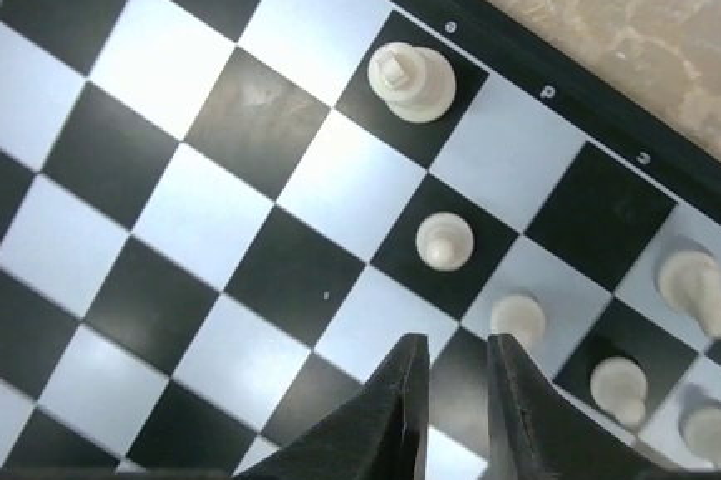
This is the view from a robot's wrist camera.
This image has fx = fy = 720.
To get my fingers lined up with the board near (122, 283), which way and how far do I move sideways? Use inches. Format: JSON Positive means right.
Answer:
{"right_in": -3.9}
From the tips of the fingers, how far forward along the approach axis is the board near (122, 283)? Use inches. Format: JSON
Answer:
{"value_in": 1.9}
